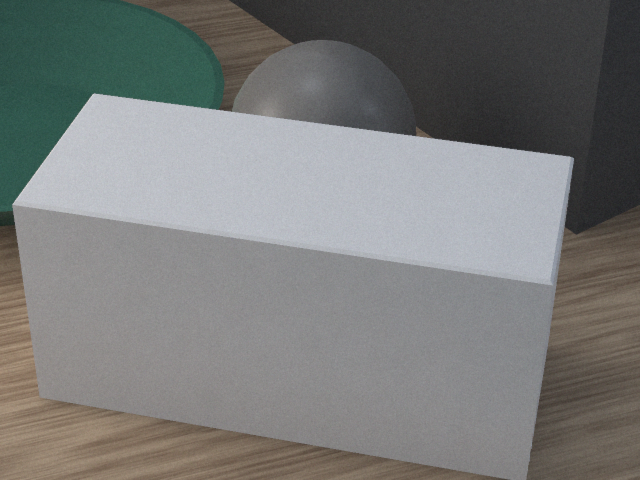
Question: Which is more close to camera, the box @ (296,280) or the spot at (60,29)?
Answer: the box @ (296,280)

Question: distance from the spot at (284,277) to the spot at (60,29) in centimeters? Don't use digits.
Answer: twenty-one centimetres

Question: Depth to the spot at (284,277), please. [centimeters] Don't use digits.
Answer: thirty-three centimetres

